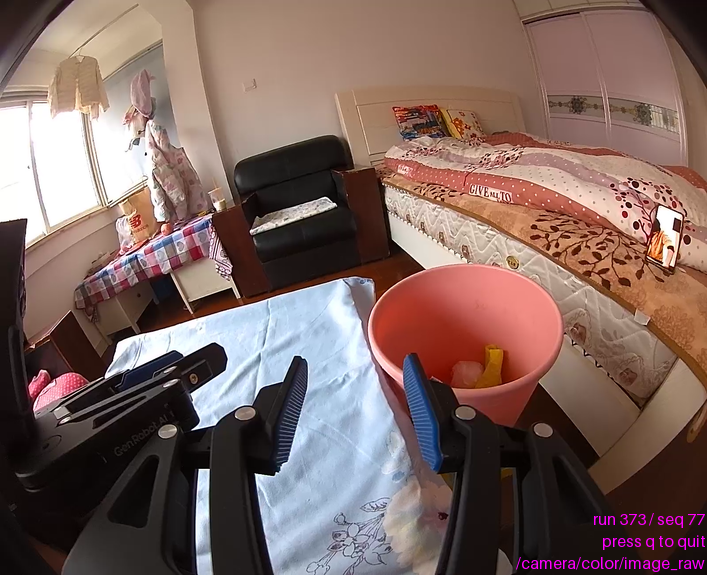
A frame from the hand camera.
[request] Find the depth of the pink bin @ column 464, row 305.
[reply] 15.3 inches
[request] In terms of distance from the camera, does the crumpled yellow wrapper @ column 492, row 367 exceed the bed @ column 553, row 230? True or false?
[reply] false
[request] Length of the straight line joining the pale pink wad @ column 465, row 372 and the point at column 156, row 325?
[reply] 75.6 inches
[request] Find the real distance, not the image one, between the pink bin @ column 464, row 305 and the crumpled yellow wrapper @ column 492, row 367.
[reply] 4.2 inches
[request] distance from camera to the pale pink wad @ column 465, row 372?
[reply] 16.1 inches
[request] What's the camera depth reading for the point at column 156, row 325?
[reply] 59.7 inches
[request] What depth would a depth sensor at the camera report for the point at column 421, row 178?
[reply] 40.7 inches
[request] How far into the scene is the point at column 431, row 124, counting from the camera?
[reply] 66.4 inches
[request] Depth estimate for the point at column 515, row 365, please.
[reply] 13.9 inches
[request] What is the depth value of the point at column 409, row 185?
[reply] 43.2 inches
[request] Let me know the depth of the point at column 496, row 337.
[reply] 14.9 inches
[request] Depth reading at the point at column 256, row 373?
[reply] 12.6 inches
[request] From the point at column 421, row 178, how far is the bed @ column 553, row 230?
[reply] 26.7 inches
